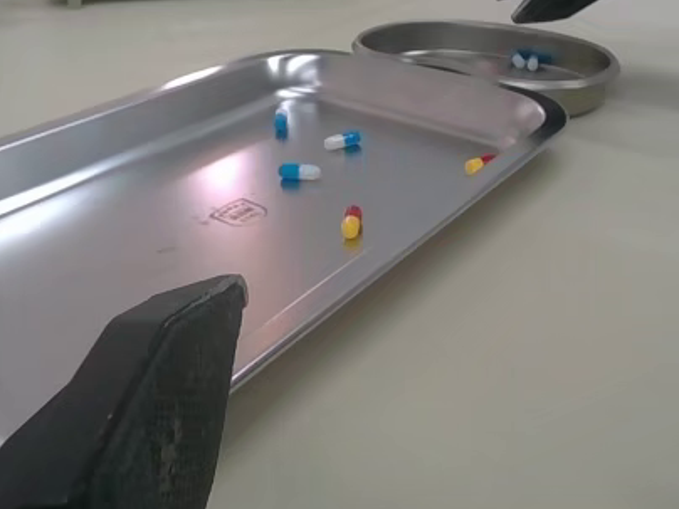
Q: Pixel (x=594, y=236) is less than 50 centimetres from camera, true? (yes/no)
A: yes
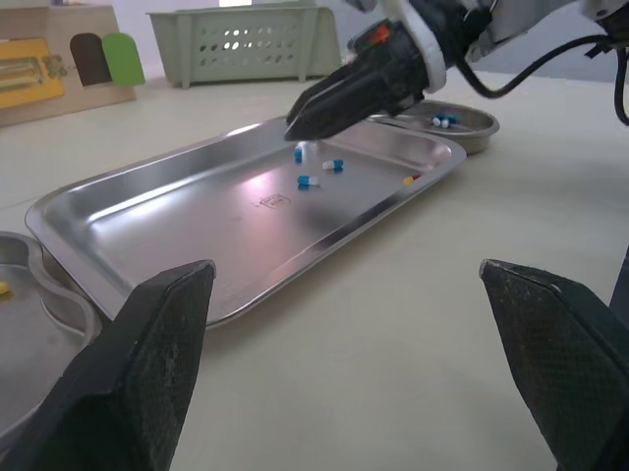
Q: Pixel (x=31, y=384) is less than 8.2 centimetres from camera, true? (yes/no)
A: no
